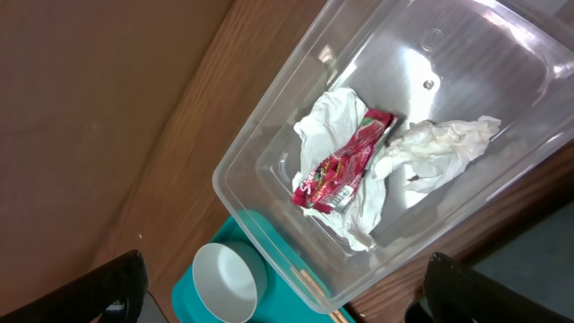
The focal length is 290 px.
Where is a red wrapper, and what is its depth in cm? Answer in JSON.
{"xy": [326, 192], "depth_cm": 30.9}
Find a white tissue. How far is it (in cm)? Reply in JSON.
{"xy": [439, 147], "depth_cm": 27.1}
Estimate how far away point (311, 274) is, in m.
0.383
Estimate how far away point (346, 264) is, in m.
0.369
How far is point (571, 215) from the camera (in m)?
0.252
